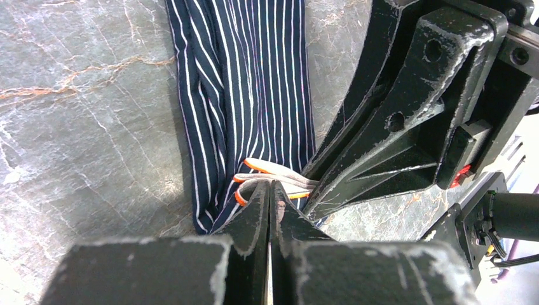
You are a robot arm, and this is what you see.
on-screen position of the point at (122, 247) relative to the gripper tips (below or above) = below
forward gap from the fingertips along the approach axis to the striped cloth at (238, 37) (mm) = 75
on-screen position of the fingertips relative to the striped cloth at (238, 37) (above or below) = below
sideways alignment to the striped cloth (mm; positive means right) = -18
